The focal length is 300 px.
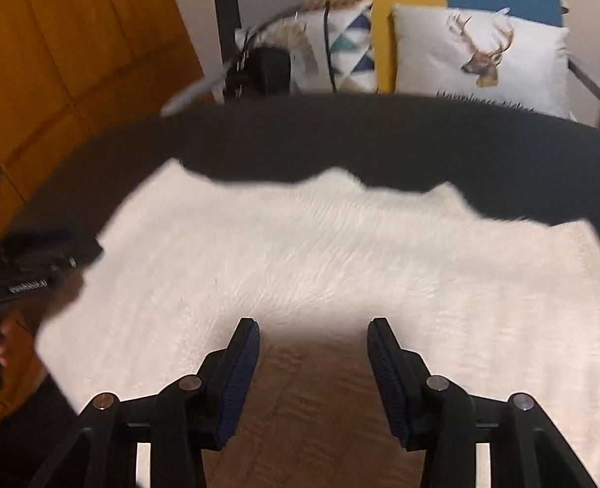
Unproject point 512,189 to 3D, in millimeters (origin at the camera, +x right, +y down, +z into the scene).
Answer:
(199, -52, 230)

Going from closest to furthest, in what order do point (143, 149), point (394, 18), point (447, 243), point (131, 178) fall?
point (447, 243) < point (131, 178) < point (143, 149) < point (394, 18)

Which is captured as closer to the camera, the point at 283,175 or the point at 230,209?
the point at 230,209

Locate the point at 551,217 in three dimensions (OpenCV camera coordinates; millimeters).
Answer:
(221, -24, 197)

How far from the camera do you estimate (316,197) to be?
0.26 m

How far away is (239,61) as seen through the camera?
0.85 meters

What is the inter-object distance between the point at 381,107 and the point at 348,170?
0.16 metres

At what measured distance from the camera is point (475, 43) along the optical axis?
543mm

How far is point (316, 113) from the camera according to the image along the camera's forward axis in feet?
1.38

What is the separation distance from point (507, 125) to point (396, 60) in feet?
1.95

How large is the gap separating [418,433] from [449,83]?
0.82 meters

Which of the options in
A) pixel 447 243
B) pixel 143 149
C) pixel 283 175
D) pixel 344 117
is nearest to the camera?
pixel 447 243

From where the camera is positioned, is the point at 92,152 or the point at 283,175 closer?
the point at 283,175

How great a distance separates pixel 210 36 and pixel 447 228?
1639mm

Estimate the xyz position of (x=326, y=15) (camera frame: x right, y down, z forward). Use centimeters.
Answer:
(7.0, -66.5, 69.3)

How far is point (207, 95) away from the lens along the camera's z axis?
904mm

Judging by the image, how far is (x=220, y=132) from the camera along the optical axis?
466mm

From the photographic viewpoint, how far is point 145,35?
107.4cm

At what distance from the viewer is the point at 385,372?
87 mm

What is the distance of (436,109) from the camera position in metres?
0.35

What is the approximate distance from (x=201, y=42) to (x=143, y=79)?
0.41 m

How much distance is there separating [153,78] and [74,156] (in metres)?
0.66

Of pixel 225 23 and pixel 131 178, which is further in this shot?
pixel 225 23
